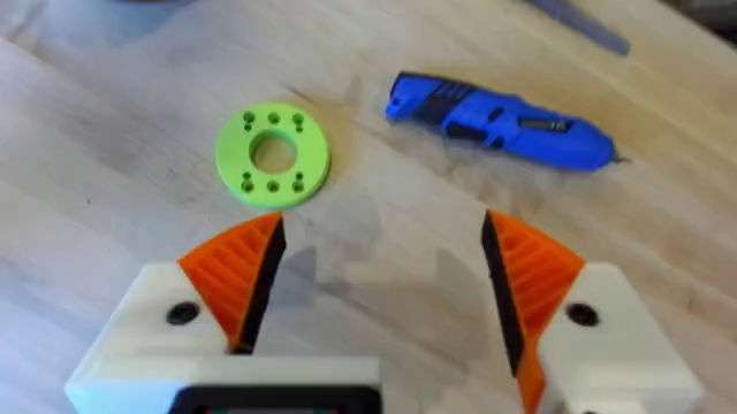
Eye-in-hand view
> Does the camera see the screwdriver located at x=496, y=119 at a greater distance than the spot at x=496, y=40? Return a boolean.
False
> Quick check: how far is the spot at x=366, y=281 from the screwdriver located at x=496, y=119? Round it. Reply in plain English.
As the crow flies, the spot at x=366, y=281 to the screwdriver located at x=496, y=119 is 17 cm.
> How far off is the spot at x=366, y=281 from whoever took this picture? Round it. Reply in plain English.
From the lens, the spot at x=366, y=281 is about 34 cm away.
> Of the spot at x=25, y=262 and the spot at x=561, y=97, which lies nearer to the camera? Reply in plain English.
Of the spot at x=25, y=262 and the spot at x=561, y=97, nearest the camera position is the spot at x=25, y=262.
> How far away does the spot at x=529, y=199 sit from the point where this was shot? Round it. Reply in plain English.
In camera coordinates, the spot at x=529, y=199 has a depth of 38 cm.
